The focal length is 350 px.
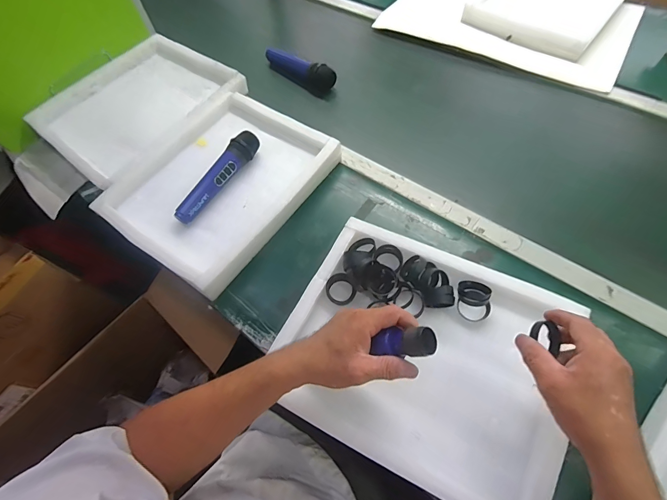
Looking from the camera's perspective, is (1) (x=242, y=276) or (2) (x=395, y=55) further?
(2) (x=395, y=55)

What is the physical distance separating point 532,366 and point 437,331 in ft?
0.51

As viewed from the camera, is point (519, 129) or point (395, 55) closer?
point (519, 129)

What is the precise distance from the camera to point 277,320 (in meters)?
0.52

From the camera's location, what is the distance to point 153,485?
0.32 m

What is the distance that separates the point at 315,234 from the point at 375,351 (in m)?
0.28

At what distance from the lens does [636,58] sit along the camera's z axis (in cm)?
82.4

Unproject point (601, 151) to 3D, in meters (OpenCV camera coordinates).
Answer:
(0.566, -0.207, 0.726)

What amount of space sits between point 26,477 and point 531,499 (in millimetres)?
481

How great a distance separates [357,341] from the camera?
13.58 inches

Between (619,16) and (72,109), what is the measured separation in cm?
127.8

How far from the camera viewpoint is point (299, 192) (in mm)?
593

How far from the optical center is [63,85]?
2.503 ft

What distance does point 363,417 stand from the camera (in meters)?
0.44

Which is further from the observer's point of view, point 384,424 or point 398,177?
point 398,177

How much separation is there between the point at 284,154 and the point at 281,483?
1.748 ft

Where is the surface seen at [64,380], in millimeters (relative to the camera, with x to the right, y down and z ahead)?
(-556, 271, 721)

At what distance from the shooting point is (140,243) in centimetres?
57.7

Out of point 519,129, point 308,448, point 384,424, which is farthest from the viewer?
point 519,129

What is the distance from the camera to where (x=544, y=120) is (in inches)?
30.18

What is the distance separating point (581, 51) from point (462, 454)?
2.785ft

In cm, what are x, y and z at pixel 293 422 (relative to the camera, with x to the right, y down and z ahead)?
(-6.8, 29.5, 59.4)

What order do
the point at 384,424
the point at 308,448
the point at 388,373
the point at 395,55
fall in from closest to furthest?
1. the point at 388,373
2. the point at 384,424
3. the point at 308,448
4. the point at 395,55
